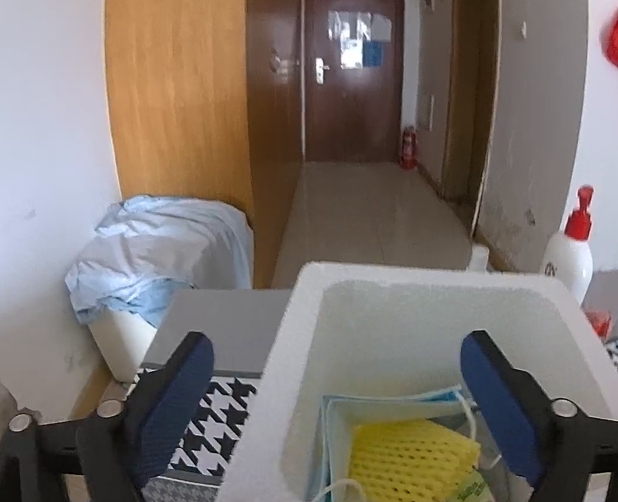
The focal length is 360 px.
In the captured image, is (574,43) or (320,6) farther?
(320,6)

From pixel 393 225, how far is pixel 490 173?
29.85 inches

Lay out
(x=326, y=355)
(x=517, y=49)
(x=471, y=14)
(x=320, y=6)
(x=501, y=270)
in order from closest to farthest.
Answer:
(x=326, y=355)
(x=517, y=49)
(x=501, y=270)
(x=471, y=14)
(x=320, y=6)

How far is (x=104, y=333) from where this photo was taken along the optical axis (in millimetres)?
1054

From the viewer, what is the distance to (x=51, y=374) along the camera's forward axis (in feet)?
2.880

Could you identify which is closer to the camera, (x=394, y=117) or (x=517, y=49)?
(x=517, y=49)

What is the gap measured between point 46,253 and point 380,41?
11.379ft

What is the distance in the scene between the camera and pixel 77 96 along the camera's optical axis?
0.975m

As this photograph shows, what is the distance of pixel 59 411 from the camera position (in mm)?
879

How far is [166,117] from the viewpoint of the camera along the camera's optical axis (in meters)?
1.209

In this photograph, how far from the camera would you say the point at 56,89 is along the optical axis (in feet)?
2.825

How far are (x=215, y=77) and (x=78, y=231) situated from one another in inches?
28.95

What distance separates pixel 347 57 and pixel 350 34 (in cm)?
25.5

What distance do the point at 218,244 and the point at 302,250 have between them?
98.8 centimetres

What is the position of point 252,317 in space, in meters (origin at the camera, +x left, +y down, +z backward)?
(0.072, 0.084, -0.438)

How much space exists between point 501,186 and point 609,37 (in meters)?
1.072

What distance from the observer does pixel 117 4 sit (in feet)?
3.198

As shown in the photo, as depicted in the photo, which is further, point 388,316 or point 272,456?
point 388,316

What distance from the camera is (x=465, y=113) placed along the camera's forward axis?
2403mm

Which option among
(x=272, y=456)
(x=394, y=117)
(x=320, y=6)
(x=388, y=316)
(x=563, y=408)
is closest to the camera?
(x=563, y=408)

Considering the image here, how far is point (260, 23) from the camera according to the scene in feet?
4.153

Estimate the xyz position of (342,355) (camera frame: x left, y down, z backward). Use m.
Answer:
(-0.021, 0.069, -0.228)

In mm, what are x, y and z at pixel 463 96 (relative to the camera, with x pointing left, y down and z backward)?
(-1163, -1176, -2340)
